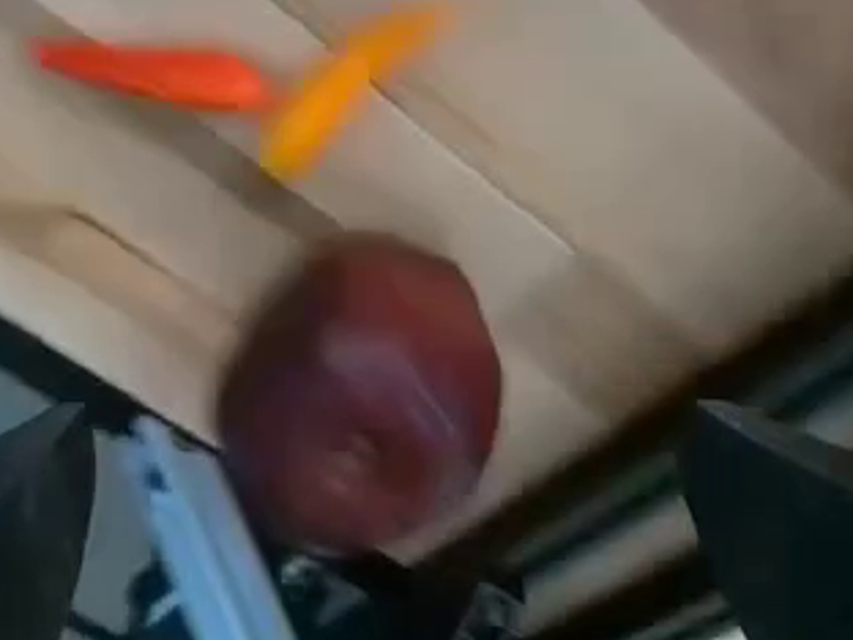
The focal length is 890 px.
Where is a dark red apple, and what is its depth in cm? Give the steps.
Position in the image: (362, 392)
Edge pixels: (244, 340), (484, 460)
Size in the image = √((484 − 244)² + (460 − 340)²) = 268 px
True size ≈ 5.9 cm
Depth = focal length × true size / size in the image = 890 × 5.9 / 268 = 19.6 cm
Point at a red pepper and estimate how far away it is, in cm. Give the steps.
Position in the image: (190, 77)
Edge pixels: (46, 67), (266, 84)
Size in the image = √((266 − 46)² + (84 − 67)²) = 221 px
True size ≈ 5.3 cm
Depth = focal length × true size / size in the image = 890 × 5.3 / 221 = 21.3 cm
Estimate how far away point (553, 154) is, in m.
0.213
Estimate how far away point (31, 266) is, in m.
0.255
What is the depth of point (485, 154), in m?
0.215
